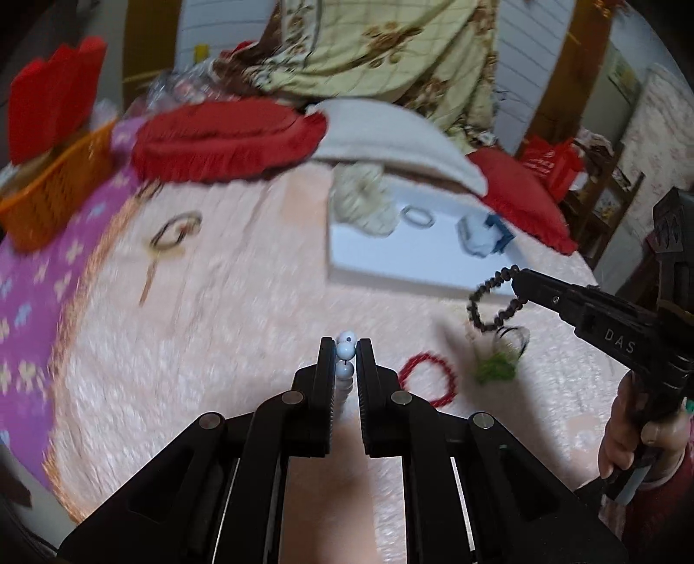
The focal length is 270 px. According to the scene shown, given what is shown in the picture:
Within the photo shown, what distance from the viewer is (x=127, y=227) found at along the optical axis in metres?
0.28

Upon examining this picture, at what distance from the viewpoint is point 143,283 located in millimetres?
238

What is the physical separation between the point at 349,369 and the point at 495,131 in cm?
146.6

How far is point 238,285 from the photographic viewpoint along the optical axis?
0.878ft

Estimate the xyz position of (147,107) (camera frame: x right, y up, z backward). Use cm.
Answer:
(-61.3, 55.4, -52.5)

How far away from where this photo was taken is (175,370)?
0.636ft

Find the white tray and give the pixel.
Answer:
[391,273]

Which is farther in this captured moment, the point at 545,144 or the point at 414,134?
the point at 545,144

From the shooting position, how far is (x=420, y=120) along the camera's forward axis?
1.711 feet

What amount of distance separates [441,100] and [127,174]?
1.08m

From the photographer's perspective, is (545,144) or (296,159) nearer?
(296,159)

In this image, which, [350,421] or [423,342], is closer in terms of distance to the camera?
[350,421]

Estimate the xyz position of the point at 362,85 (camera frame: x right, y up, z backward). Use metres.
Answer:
(0.066, 0.685, -0.737)

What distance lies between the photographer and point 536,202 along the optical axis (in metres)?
0.52

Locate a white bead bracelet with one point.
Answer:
[346, 347]

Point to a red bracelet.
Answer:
[427,378]

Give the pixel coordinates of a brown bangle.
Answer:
(176, 234)

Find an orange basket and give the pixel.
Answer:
(52, 195)

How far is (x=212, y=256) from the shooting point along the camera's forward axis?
28.4 centimetres

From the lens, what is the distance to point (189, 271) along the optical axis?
264 millimetres

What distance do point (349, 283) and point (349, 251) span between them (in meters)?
0.06

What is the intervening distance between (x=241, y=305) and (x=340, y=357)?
17.1cm
